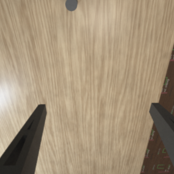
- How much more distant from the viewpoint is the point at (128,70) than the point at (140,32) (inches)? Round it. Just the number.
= 2
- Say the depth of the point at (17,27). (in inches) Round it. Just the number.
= 15
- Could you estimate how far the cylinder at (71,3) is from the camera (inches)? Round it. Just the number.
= 11
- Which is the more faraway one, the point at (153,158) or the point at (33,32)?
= point at (153,158)
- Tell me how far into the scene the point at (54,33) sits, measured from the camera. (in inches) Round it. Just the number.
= 15
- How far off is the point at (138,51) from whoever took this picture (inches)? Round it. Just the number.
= 17
